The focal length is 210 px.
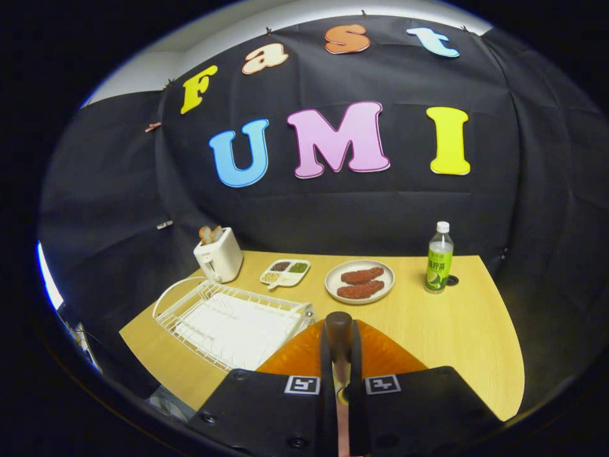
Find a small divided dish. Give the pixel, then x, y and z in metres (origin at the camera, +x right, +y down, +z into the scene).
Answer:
(286,272), at (-0.063, 0.165, 0.671)

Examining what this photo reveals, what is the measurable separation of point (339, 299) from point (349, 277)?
0.309 ft

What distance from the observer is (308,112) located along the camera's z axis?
0.643 metres

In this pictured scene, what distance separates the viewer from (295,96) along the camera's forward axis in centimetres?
63.2

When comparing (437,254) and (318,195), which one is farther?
(318,195)

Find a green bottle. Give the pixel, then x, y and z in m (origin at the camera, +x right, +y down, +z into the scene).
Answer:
(438,258), at (0.300, 0.078, 0.398)

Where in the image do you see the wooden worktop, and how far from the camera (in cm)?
(458, 324), 31.6 cm

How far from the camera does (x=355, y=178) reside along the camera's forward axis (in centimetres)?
68.9

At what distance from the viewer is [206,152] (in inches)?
33.62

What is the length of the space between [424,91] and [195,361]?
3.823ft

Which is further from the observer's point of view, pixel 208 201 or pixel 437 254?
pixel 208 201

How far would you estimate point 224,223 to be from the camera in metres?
0.974

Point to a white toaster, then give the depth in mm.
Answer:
[218,256], 663 mm

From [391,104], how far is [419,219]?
1.616ft

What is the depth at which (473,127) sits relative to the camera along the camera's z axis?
0.462 metres

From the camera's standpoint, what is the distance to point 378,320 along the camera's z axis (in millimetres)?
413

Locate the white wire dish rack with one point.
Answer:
(230, 324)

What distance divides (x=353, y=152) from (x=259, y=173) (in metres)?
0.380

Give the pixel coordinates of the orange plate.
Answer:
(384, 356)

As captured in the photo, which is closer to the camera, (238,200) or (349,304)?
(349,304)

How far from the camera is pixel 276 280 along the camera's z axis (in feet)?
2.096

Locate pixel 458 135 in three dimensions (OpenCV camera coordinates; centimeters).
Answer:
(50.5, -38.5, 50.1)

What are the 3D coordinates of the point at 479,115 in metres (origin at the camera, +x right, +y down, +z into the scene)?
(0.591, -0.490, 0.429)
